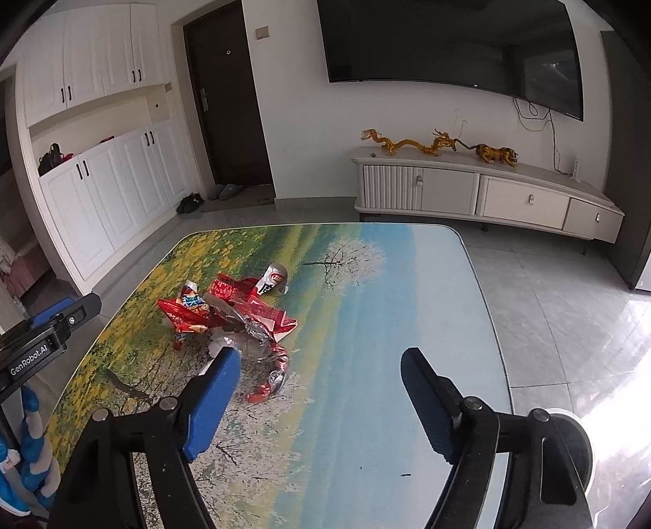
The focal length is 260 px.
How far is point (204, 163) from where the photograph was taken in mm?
2282

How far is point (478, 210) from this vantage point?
116.3cm

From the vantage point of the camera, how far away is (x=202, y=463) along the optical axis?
0.532 feet

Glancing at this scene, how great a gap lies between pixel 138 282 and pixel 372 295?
63.75 inches

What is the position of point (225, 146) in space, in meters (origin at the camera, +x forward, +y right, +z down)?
(2.219, -0.969, -1.173)

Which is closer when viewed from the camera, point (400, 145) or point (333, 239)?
point (333, 239)

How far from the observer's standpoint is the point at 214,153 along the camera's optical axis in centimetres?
229.8

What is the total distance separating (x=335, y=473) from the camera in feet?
0.514

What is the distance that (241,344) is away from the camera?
9.18 inches

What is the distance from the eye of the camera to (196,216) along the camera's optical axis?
6.742 feet

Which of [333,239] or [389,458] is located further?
[333,239]

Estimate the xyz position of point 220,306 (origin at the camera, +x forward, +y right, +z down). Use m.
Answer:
(0.270, -0.117, 0.045)

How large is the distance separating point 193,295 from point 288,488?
0.241m

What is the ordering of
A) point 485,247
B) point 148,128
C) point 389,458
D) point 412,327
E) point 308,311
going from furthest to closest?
point 148,128
point 485,247
point 308,311
point 412,327
point 389,458

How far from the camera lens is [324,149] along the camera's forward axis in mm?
1458

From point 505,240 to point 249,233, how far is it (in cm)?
138.3

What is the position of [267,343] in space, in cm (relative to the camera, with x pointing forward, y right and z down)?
(23.9, -5.6, 7.6)

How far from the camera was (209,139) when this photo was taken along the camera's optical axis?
221.6cm

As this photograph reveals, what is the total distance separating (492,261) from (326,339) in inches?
45.16

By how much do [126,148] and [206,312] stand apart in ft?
7.090

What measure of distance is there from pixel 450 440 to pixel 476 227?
5.176ft

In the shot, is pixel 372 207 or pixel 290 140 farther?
pixel 290 140

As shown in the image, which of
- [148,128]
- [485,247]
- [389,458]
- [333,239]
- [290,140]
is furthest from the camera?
[148,128]
